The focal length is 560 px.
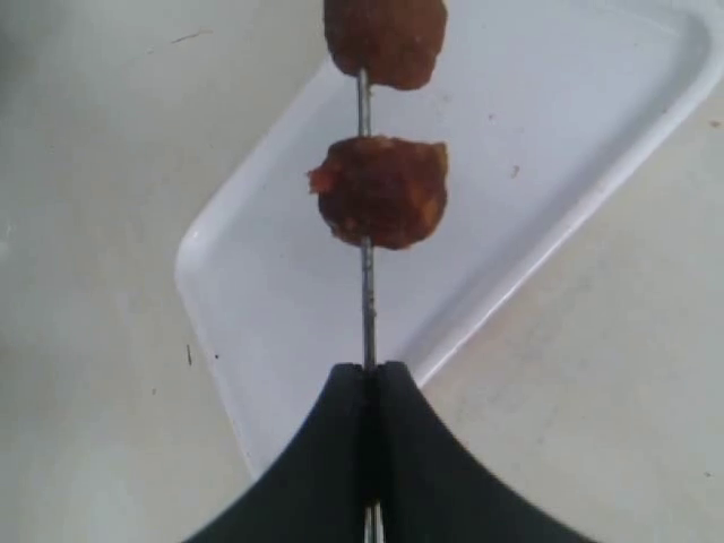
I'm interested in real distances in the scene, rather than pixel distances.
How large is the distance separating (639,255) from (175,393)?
247mm

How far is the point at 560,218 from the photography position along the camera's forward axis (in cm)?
20.9

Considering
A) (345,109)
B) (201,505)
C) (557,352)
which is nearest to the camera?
(557,352)

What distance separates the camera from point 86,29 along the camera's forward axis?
26.22 inches

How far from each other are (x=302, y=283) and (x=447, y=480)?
215 millimetres

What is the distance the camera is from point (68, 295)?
1.448 feet

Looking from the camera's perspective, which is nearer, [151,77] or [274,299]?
[274,299]

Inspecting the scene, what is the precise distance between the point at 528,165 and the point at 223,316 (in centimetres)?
18.3

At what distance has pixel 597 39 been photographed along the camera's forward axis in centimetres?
23.4

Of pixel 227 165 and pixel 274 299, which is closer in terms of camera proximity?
pixel 274 299

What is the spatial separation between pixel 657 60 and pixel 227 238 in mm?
239

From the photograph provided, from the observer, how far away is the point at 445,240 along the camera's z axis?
241 millimetres

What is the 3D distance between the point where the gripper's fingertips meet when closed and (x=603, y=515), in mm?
100

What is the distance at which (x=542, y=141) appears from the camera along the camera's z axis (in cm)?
23.1

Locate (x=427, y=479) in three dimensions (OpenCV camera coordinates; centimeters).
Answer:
(0.9, 3.0, 7.4)

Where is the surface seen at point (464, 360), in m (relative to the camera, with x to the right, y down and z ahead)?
(0.041, 0.043, 0.217)

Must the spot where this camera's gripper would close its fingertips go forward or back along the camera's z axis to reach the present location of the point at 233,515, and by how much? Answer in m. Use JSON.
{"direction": "back", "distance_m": 0.053}

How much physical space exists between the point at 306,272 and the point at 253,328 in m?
0.042

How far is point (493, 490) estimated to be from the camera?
0.071 metres

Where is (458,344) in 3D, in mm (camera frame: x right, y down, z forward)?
(38, 36, 213)

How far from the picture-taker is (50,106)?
64.2cm

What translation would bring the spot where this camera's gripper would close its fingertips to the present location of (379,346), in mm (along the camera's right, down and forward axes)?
(7, 9, 121)

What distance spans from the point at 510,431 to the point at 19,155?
0.655 m

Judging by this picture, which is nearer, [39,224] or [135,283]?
[135,283]

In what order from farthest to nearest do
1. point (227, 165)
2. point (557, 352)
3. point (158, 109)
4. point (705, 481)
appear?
point (158, 109), point (227, 165), point (557, 352), point (705, 481)

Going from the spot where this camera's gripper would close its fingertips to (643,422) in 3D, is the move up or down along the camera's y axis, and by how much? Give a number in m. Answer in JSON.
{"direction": "down", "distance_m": 0.020}

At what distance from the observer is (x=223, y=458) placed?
0.901 feet
